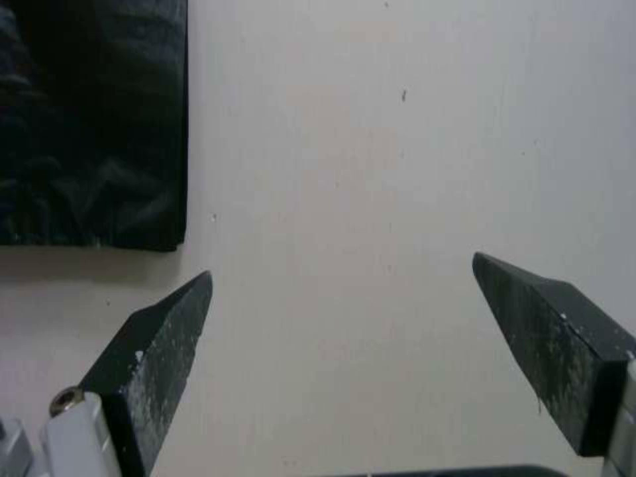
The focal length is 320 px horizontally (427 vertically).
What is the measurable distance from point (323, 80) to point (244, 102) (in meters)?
0.10

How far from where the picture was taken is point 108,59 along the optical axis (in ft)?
1.16

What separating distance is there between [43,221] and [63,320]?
0.365 ft

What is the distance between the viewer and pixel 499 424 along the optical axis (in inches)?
20.09

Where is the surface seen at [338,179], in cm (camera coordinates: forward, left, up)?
(42.6, -2.6, 6.2)

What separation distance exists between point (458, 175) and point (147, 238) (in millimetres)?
409

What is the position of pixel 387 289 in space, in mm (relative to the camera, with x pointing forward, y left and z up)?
(457, -97, -51)

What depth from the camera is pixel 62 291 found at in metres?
0.42

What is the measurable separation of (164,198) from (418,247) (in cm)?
33.5

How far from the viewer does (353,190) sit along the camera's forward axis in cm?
43.0

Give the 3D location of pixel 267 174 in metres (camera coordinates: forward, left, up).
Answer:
(0.417, 0.066, 0.065)

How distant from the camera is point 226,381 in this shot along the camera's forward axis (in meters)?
0.46

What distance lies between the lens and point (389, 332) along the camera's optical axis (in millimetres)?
469

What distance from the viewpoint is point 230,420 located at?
0.47 m

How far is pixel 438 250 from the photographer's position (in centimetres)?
45.4

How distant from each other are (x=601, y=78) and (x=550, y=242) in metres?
0.18

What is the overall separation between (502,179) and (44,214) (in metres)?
0.58

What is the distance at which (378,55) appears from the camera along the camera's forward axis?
0.40 meters
